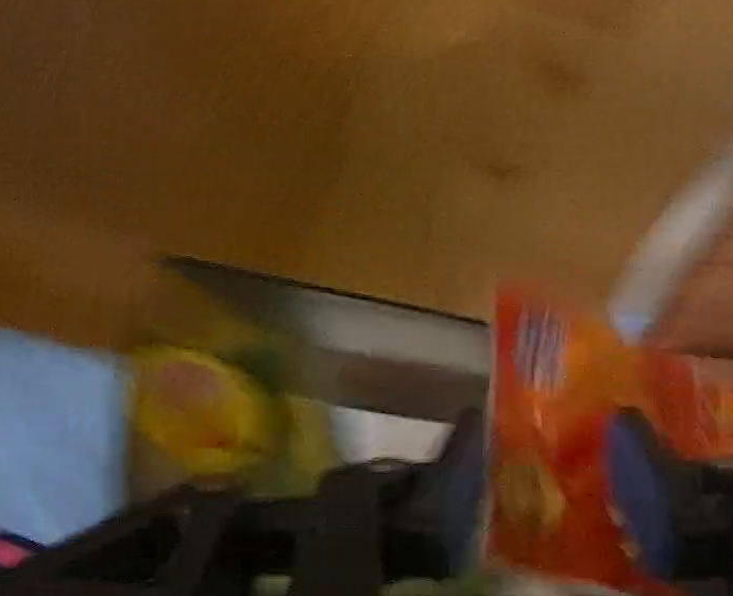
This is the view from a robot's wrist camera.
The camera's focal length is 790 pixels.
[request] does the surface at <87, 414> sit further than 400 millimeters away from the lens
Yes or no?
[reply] no
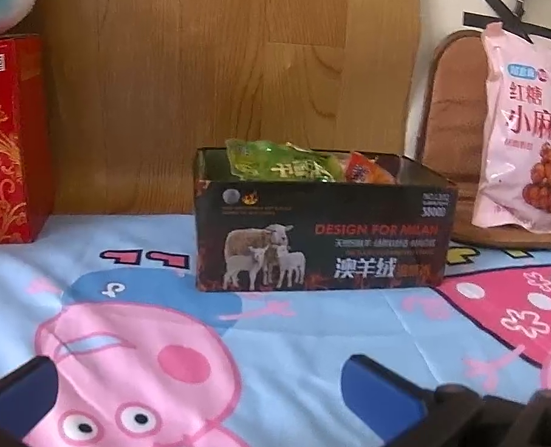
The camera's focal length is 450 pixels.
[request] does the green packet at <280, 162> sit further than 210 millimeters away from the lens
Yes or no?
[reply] yes
